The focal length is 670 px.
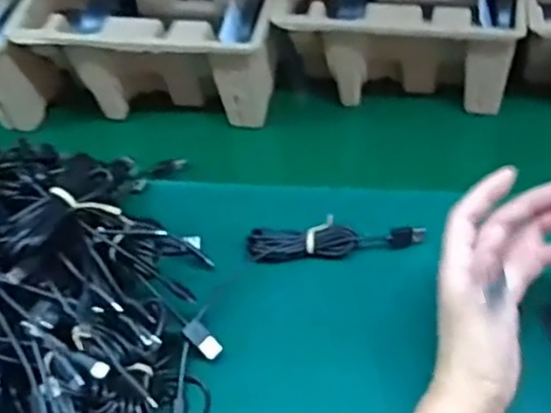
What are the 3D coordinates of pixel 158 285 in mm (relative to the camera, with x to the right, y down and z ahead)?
(-82, 57, 506)

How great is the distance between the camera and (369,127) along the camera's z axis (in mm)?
719

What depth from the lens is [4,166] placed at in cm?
53.4

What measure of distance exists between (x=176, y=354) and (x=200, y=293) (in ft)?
0.178

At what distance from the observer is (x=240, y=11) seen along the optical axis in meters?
0.624

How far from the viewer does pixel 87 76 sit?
659 mm

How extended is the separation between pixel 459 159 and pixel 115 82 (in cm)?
35.9

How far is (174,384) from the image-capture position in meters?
0.492

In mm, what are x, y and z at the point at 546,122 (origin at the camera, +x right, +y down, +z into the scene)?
(286, -89, 676)

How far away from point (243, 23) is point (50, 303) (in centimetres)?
29.3

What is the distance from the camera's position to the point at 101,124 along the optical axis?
2.355 ft

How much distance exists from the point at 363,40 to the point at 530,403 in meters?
0.340

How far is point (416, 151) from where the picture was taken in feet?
2.377

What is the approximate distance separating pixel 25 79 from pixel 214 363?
13.99 inches

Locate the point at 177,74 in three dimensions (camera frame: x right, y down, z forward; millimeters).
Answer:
(-91, -127, 667)

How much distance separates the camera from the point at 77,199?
48.6cm

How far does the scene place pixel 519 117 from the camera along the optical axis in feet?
2.233

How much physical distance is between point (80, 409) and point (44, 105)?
0.380 metres
